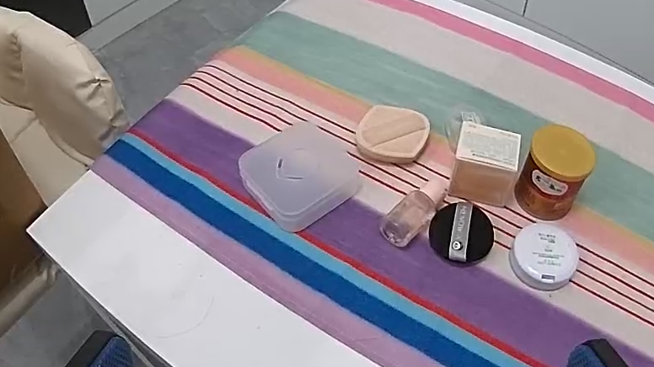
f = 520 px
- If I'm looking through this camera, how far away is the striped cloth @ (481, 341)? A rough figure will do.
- The striped cloth @ (481, 341) sits about 36cm away.
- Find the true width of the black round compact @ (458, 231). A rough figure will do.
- 5cm wide.
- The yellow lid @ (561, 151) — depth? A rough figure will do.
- About 40cm.
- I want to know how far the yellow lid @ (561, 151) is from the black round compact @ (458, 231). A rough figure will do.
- 11cm or so.
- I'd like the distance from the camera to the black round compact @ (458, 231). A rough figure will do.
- 41cm, roughly.
